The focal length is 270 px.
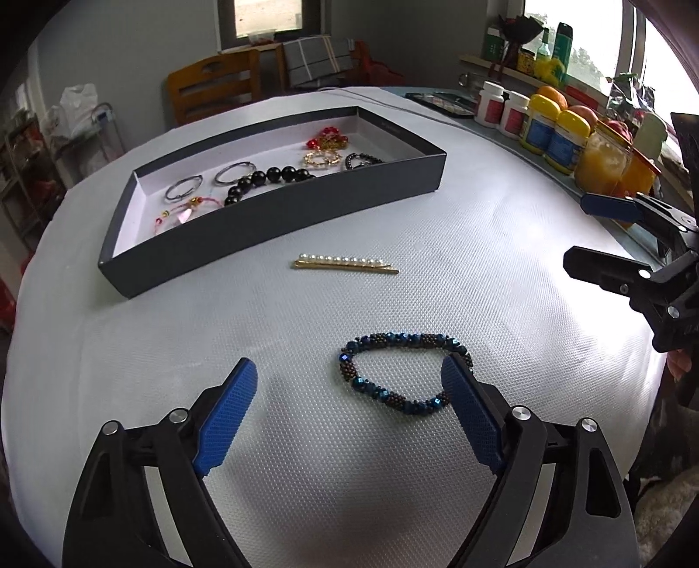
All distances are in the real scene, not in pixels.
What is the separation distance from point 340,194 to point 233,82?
3.698ft

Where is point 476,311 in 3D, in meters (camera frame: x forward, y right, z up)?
(0.160, 0.082, -0.015)

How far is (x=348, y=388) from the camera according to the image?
131 mm

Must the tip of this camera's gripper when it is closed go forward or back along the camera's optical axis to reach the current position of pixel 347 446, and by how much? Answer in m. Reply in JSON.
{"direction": "back", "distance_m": 0.018}

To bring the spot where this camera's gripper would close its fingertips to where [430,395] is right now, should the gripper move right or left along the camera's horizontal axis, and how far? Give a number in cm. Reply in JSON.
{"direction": "right", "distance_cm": 4.3}

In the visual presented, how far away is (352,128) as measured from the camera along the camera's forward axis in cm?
31.8

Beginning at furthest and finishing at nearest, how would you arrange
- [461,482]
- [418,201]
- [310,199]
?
[418,201] > [310,199] > [461,482]

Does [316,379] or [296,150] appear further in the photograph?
[296,150]

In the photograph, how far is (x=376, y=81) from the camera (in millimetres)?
937

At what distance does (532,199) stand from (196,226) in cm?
33.6

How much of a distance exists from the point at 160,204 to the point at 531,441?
1.120 feet

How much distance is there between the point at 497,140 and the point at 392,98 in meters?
0.253

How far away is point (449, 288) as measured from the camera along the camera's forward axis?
0.171 metres

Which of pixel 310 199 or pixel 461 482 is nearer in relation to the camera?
pixel 461 482

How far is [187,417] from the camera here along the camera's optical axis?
6.6 cm

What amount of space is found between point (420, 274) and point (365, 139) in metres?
0.229

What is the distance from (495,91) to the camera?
1.143 feet

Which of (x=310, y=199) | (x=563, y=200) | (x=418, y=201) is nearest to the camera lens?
(x=310, y=199)

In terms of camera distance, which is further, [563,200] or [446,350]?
[563,200]

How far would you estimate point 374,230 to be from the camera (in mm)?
203

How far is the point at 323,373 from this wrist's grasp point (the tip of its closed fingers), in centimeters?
1.7

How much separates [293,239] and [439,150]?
0.154m

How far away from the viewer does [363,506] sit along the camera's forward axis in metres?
0.094

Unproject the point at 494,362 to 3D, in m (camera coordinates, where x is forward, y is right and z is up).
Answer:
(0.137, 0.085, -0.044)

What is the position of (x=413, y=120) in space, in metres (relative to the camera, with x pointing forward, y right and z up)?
(0.381, 0.109, 0.283)

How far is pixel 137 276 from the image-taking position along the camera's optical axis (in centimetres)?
15.1

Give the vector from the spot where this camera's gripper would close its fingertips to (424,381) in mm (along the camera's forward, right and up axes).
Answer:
(2, 40, -14)
